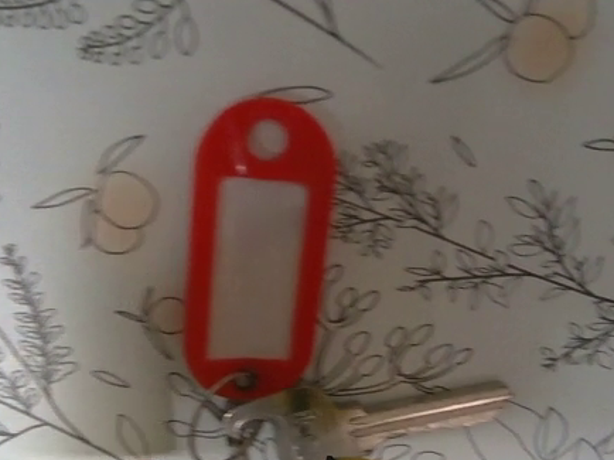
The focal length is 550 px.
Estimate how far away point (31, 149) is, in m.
0.082
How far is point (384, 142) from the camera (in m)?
0.085
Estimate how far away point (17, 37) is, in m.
0.076
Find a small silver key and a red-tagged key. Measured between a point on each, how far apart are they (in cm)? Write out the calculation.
Small silver key: pixel (316, 429), depth ≈ 10.2 cm
Red-tagged key: pixel (259, 200), depth ≈ 8.5 cm
Gap across the image ≈ 4.2 cm
Depth gap = 10.2 - 8.5 = 1.7 cm
Total distance = √(gap across the image² + depth gap²) = √(4.2² + 1.7²) = 4.5 cm
